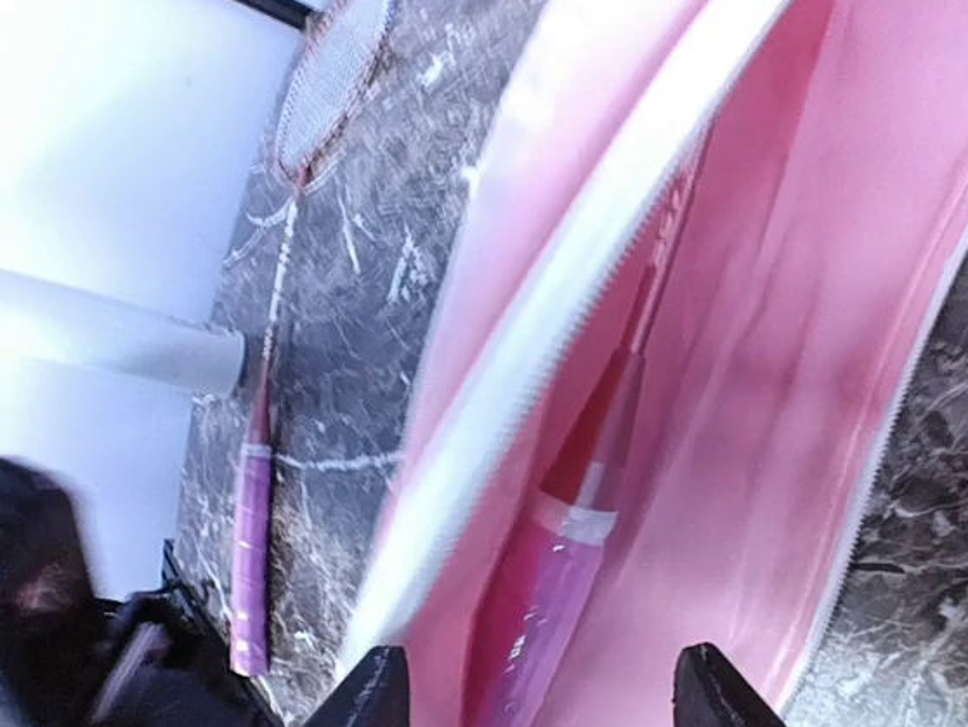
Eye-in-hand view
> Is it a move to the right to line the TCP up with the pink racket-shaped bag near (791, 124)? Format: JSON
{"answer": true}
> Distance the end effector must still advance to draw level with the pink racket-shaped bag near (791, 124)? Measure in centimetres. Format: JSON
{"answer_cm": 12.7}
